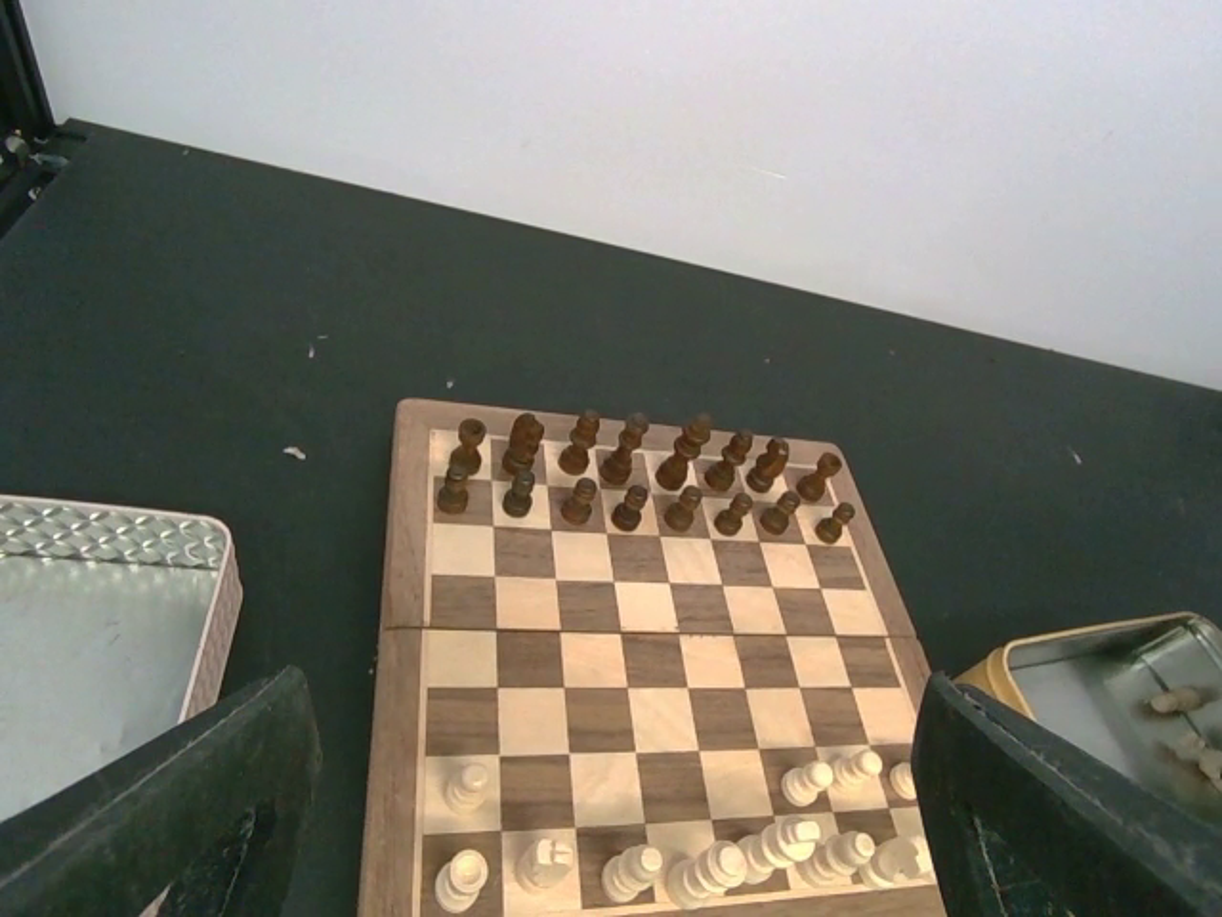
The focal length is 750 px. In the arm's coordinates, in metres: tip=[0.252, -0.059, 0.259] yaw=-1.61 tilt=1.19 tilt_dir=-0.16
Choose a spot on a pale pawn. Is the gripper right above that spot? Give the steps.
Pale pawn: pixel (634, 870)
Spot straight below the gripper: below the image
Gap right in the image: about 0.068 m
Gap up in the image: about 0.033 m
Image right, in the arm's axes = (cos(yaw), sin(yaw)) = (cos(-1.61), sin(-1.61)) = (-0.039, -0.999)
Image up, in the arm's axes = (-sin(yaw), cos(yaw)) = (0.999, -0.039)
Move = gap right * image right + gap up * image up = 0.068 * (-0.039, -0.999) + 0.033 * (0.999, -0.039) = (0.030, -0.069) m
Goal = tip + move = (0.252, -0.059) + (0.030, -0.069) = (0.282, -0.128) m
Length of the move = sqrt(0.030^2 + (-0.069)^2) = 0.075 m
Lined up (within 0.02 m)? 0.075 >= 0.02, so no
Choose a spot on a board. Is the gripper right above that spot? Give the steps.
Board: pixel (638, 679)
Spot straight below the gripper: below the image
Gap right in the image: about 0.077 m
Gap up in the image: about 0.121 m
Image right, in the arm's axes = (cos(yaw), sin(yaw)) = (cos(-1.61), sin(-1.61)) = (-0.039, -0.999)
Image up, in the arm's axes = (-sin(yaw), cos(yaw)) = (0.999, -0.039)
Move = gap right * image right + gap up * image up = 0.077 * (-0.039, -0.999) + 0.121 * (0.999, -0.039) = (0.118, -0.082) m
Goal = tip + move = (0.252, -0.059) + (0.118, -0.082) = (0.370, -0.141) m
Length of the move = sqrt(0.118^2 + (-0.082)^2) = 0.144 m
Lined up (within 0.02 m)? 0.144 >= 0.02, so no
